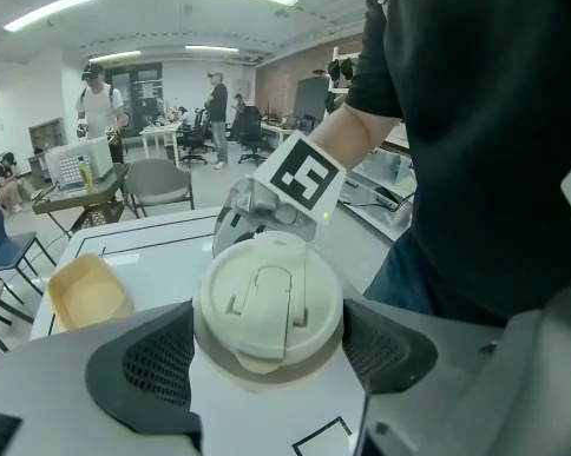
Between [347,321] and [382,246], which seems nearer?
[347,321]

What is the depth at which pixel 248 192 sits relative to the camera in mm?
182

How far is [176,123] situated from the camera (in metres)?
3.378

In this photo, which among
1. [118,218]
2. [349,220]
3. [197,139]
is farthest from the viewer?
[197,139]

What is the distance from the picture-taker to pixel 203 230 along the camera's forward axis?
16.70 inches

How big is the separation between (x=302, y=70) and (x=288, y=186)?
4659 millimetres

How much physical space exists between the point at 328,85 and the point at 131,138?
20.144 feet

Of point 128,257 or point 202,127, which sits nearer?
point 128,257

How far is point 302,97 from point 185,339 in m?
3.752

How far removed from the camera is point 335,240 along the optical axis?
6.140 feet

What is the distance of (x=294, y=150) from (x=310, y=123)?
3.298 meters

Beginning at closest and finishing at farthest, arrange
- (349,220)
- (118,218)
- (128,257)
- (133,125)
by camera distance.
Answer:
(128,257) < (118,218) < (349,220) < (133,125)

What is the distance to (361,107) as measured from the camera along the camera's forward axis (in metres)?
0.257

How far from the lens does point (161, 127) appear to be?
8.520 feet

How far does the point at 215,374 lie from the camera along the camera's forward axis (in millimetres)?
201

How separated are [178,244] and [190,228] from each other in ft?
0.214

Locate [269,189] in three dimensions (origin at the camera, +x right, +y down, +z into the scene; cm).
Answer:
(-1.5, -3.8, 17.2)

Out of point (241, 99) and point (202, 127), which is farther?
point (241, 99)

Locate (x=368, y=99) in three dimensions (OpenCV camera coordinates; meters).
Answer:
(0.142, -0.209, 0.244)

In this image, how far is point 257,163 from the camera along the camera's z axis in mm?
3767

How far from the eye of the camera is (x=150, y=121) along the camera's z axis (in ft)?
8.106

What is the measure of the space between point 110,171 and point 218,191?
1.561 metres

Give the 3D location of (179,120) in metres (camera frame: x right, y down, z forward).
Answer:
(-2.854, -2.961, 3.908)
